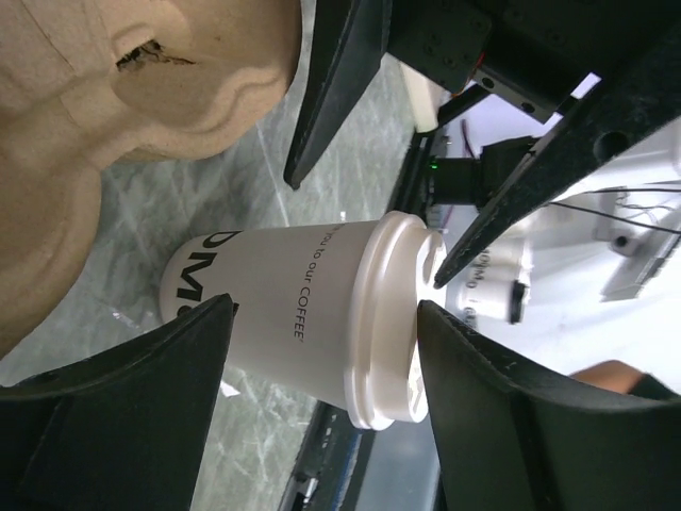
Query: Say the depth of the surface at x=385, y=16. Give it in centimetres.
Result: 16.1cm
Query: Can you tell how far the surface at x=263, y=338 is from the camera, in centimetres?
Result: 16.4cm
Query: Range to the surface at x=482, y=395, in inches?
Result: 3.2in
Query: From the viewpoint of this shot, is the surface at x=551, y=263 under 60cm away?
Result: no
